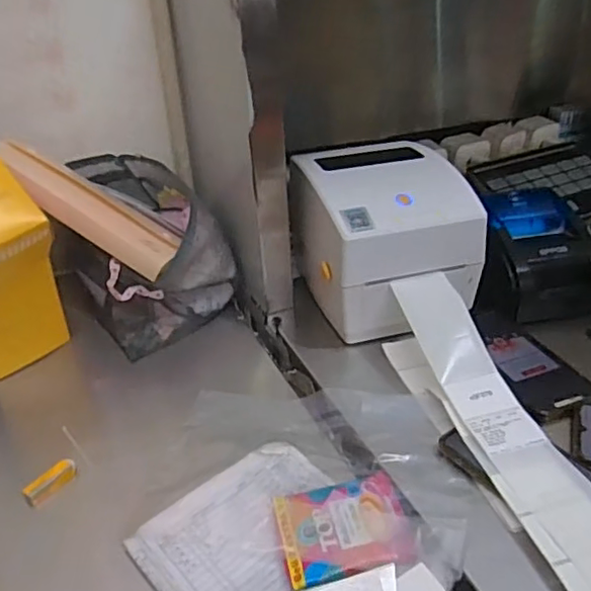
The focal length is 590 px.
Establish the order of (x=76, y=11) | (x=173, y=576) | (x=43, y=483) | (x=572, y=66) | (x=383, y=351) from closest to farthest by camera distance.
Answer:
(x=173, y=576) < (x=43, y=483) < (x=383, y=351) < (x=76, y=11) < (x=572, y=66)

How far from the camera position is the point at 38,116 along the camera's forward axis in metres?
0.834

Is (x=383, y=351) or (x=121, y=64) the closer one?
(x=383, y=351)

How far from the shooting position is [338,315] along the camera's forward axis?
0.672 meters

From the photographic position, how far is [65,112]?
843 mm

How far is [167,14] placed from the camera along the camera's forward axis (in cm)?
80.8

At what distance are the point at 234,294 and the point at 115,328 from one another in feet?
0.532

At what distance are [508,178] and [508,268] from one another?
32.2cm

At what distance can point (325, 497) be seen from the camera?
509mm

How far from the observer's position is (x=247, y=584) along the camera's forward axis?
0.455m

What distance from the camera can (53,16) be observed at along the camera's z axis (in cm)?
78.4

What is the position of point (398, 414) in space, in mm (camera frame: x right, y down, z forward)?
(102, 118, 589)

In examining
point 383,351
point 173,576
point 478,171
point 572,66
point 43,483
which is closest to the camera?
point 173,576

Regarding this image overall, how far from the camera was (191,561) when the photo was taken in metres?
0.474

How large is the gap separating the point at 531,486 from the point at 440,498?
0.074 m

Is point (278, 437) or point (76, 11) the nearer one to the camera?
point (278, 437)

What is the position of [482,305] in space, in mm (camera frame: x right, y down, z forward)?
(219, 11, 695)

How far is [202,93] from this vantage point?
33.92 inches

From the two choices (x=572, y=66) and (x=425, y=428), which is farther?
(x=572, y=66)

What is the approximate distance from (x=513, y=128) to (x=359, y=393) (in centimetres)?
73.1

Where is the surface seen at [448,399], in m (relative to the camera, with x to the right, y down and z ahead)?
(0.145, 0.098, 0.561)

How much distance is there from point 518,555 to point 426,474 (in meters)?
0.096

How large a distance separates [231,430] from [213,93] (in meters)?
0.502
